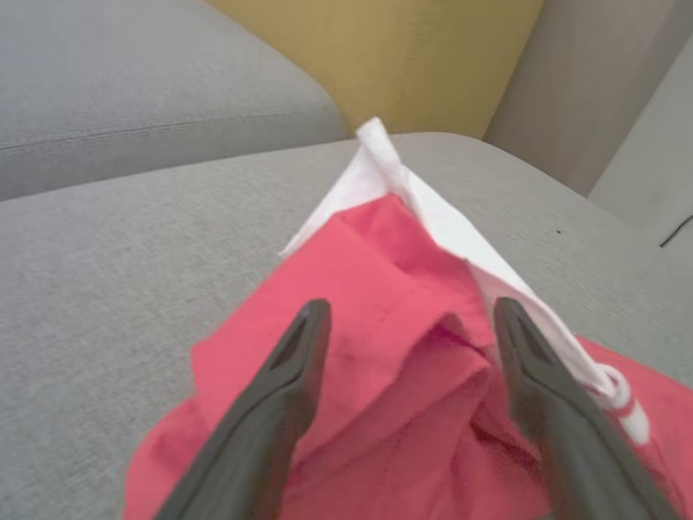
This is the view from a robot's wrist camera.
Of pixel 169,271 and pixel 104,393, nearest the camera position is pixel 104,393.
Pixel 278,136 lies at roughly 497 millimeters from the camera.
From the camera's viewpoint, the closer of pixel 299,57 and pixel 580,409 is pixel 580,409.
